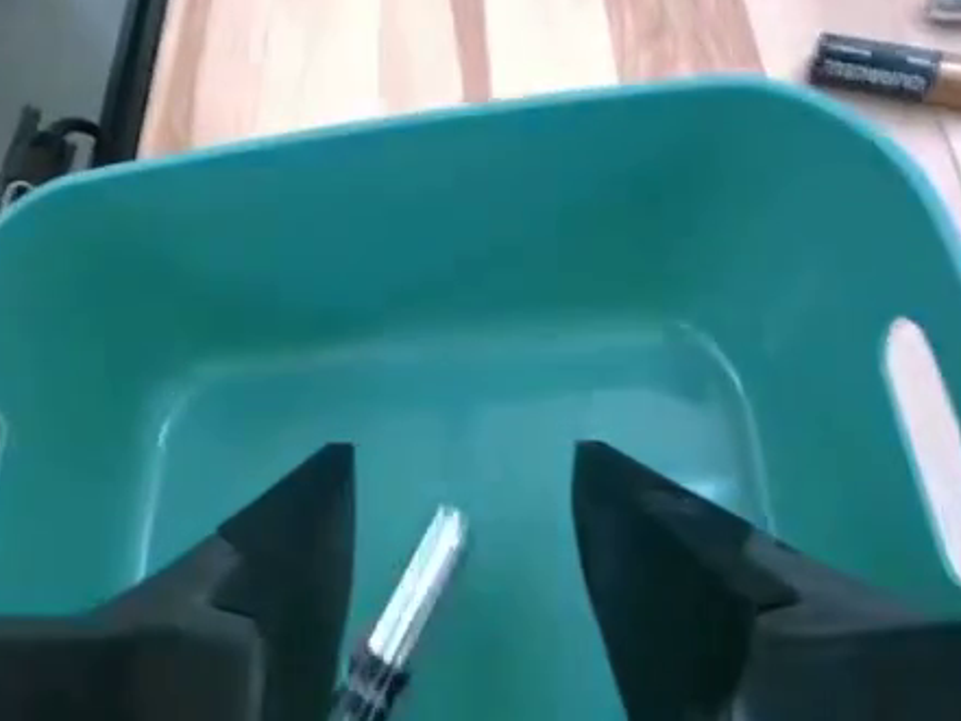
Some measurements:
**Question:** After mirroring the image horizontally, which of the two has the larger x coordinate, the black-and-silver battery near column 375, row 676 or the dark copper-ended battery near column 914, row 75?
**Answer:** the black-and-silver battery

**Question:** If I put my fingers on the left side of the black-and-silver battery near column 375, row 676, from the camera's view, are they between the black-and-silver battery near column 375, row 676 and the dark copper-ended battery near column 914, row 75?
**Answer:** no

**Question:** A curtain is lowered over the photo from its top edge. Which of the black-and-silver battery near column 375, row 676 or the dark copper-ended battery near column 914, row 75 gets covered first?
**Answer:** the dark copper-ended battery

**Question:** Using top-left origin pixel coordinates, which of the dark copper-ended battery near column 914, row 75 or the black-and-silver battery near column 375, row 676 has the minimum vertical coordinate?
**Answer:** the dark copper-ended battery

